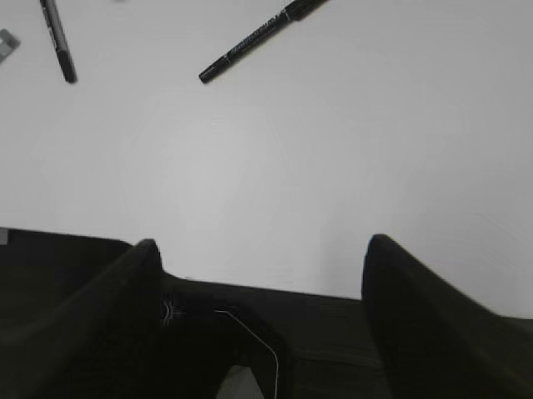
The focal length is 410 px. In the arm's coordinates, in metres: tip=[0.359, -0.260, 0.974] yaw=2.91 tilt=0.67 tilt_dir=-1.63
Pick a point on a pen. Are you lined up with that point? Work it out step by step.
Pen: at (262, 37)
Going straight down, the gripper lands at: (293, 276)
Error right in the picture ≈ -0.021 m
Error up in the picture ≈ 0.197 m
Picture right, in the arm's axes = (cos(yaw), sin(yaw)) = (cos(2.91), sin(2.91)) = (-0.973, 0.230)
Picture up, in the arm's axes = (-sin(yaw), cos(yaw)) = (-0.230, -0.973)
Move = error right × picture right + error up × picture up = -0.021 × (-0.973, 0.230) + 0.197 × (-0.230, -0.973) = (-0.025, -0.197) m
Target = tip + move = (0.359, -0.260) + (-0.025, -0.197) = (0.334, -0.457) m
Distance to move = √((-0.025)² + (-0.197)²) = 0.199 m
Lined up (within 0.02 m)? 0.199 ≥ 0.02, so no
